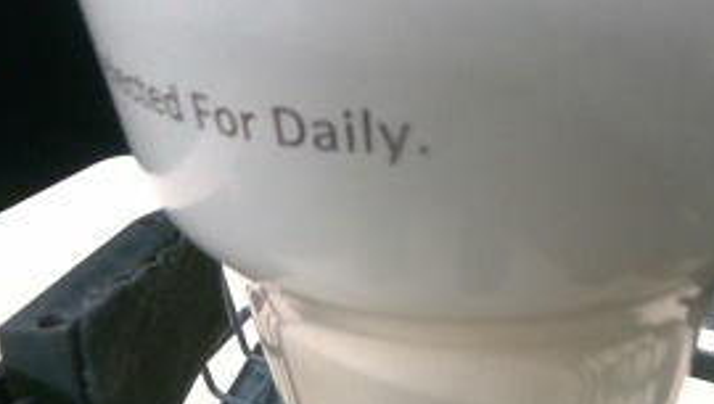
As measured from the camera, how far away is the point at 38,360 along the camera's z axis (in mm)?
67

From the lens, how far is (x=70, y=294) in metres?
0.07

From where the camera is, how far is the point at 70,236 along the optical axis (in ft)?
1.43

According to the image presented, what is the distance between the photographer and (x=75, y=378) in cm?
6.7

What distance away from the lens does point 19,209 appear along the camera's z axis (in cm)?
47.6

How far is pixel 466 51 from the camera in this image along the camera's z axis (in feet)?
0.13

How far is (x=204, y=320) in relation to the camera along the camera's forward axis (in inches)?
3.49

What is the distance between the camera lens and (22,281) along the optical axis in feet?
1.31
